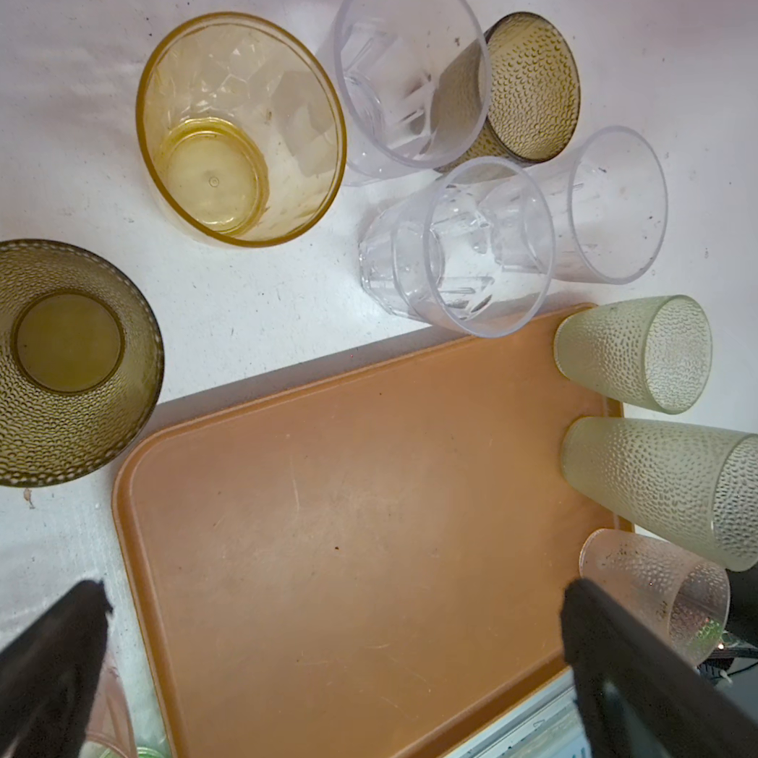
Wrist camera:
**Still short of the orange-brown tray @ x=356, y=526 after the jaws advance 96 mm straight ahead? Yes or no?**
yes

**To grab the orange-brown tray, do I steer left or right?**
right

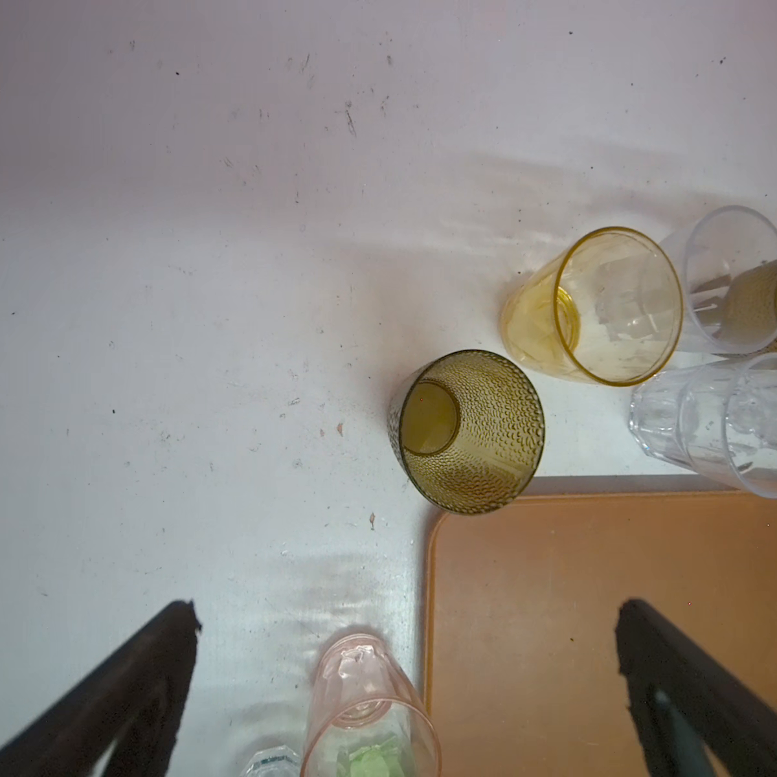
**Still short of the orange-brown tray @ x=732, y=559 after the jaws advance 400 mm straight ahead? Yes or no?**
no

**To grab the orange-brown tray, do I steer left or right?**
right

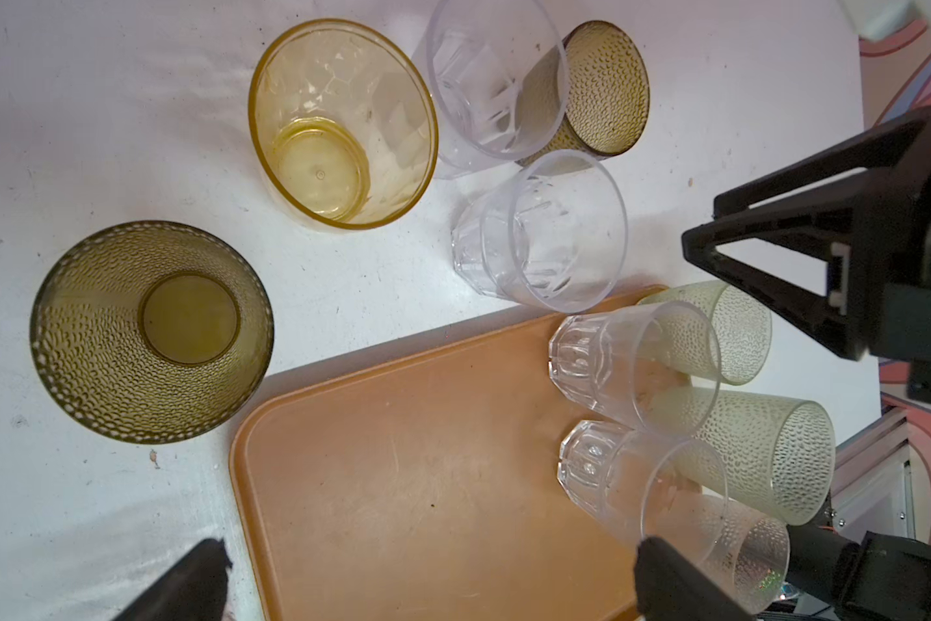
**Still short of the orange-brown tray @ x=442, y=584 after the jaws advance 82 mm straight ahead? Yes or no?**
yes

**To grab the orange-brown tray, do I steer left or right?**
right

